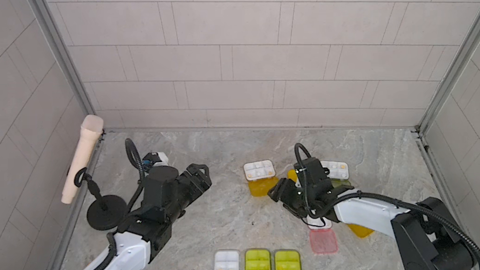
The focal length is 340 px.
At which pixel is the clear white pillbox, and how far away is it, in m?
(226, 260), 0.898 m
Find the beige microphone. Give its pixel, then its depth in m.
(92, 125), 0.794 m
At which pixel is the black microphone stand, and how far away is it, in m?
(105, 213), 0.987 m
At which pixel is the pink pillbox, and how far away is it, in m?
(322, 241), 0.954 m
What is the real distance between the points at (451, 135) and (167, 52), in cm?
96.1
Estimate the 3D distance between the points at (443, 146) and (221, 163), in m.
0.742
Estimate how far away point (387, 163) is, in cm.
112.8
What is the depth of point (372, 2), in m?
0.925
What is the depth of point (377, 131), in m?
1.233
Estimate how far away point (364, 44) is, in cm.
101.5
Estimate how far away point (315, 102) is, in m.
1.191
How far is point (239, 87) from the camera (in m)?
1.139
